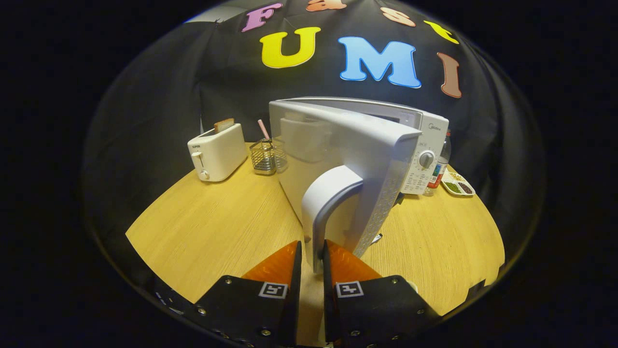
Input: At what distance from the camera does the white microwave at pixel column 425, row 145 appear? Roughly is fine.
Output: approx. 282 mm
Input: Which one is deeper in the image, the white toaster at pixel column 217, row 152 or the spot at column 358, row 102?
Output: the white toaster at pixel column 217, row 152
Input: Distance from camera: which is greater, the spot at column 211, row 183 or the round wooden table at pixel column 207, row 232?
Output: the spot at column 211, row 183
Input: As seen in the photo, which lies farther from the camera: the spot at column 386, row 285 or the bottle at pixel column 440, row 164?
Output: the bottle at pixel column 440, row 164
